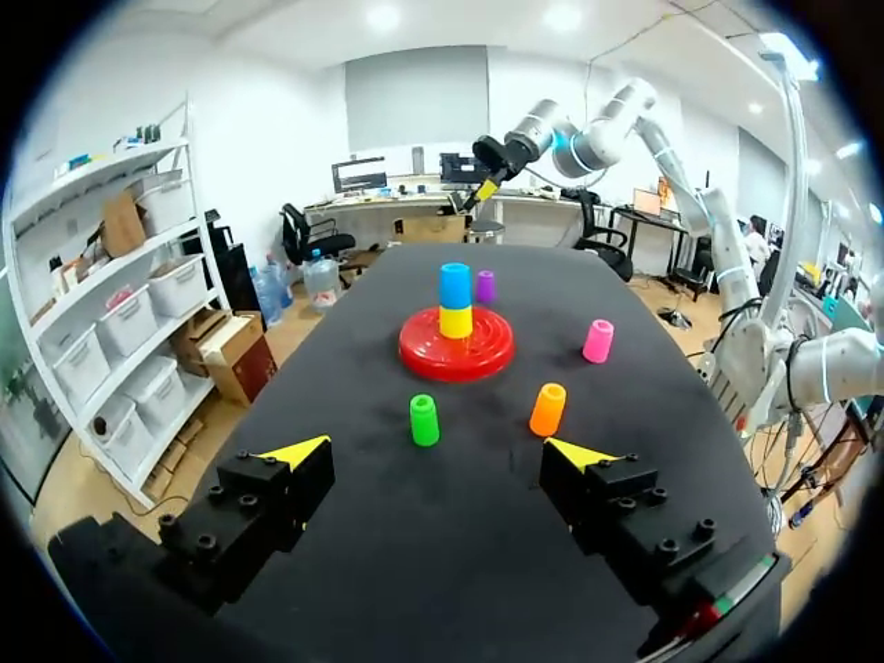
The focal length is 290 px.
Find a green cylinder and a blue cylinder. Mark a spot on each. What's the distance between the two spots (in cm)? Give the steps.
Green cylinder: pixel (424, 421), depth ≈ 27.6 cm
Blue cylinder: pixel (456, 282), depth ≈ 38.7 cm
Gap in the image plane ≈ 16.0 cm
Depth gap = 38.7 − 27.6 = 11.1 cm
Straight-line distance = √(gap in the image plane² + depth gap²) = √(16.0² + 11.1²) = 19.5 cm
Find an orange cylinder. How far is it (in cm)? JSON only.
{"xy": [547, 413], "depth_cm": 28.2}
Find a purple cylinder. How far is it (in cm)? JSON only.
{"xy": [486, 293], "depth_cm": 56.3}
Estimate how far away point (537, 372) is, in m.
0.390
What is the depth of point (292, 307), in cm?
226.0
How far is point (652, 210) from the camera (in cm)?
189.2
